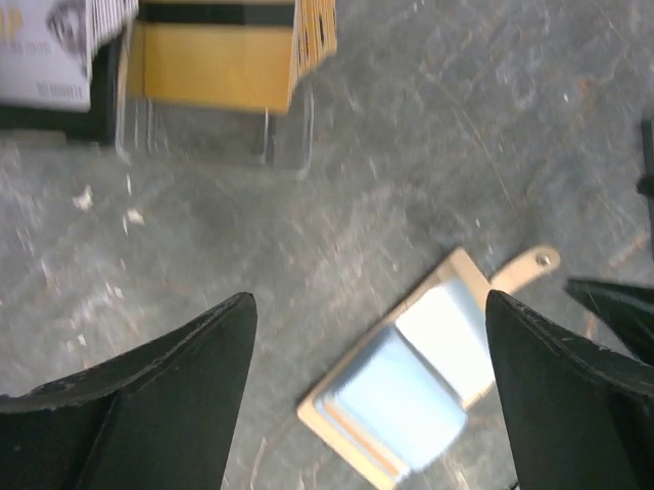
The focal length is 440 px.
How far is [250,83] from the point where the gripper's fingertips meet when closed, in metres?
0.125

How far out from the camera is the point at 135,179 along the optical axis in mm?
250

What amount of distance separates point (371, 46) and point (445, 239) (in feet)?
0.449

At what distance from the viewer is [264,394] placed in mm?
285

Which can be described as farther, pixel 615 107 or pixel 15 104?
pixel 615 107

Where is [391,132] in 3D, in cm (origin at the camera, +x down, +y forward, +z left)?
(-7.4, 28.6, -4.3)

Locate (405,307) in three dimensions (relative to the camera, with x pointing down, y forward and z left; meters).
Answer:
(0.044, 0.302, -0.055)

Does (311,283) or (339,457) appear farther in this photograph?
(339,457)

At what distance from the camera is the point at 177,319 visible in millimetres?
265

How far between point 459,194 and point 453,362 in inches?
4.78

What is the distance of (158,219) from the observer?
0.840 feet

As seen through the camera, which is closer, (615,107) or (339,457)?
(339,457)

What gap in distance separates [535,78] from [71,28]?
0.288 m

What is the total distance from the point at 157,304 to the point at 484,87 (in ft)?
0.838

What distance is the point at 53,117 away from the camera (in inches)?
7.74

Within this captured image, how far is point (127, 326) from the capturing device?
0.258m

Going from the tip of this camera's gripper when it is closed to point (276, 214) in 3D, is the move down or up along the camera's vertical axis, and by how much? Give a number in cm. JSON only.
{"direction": "up", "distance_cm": 3.7}

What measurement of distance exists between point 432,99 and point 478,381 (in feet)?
0.680

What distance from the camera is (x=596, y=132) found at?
0.334 m

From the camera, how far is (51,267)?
0.245 metres

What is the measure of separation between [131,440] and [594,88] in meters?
0.384

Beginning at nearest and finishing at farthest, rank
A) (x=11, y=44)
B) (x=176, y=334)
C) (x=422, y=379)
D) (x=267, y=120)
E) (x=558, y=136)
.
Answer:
(x=176, y=334)
(x=11, y=44)
(x=267, y=120)
(x=422, y=379)
(x=558, y=136)

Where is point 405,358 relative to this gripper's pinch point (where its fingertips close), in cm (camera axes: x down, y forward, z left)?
(5.7, 14.1, -3.8)

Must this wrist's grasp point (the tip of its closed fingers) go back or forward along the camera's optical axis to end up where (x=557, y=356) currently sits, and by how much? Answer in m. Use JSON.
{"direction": "back", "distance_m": 0.062}

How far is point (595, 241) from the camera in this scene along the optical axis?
347 millimetres

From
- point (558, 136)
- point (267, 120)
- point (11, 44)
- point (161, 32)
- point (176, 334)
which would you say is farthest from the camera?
point (558, 136)

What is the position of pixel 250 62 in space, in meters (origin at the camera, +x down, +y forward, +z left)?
(-0.085, 0.211, 0.035)
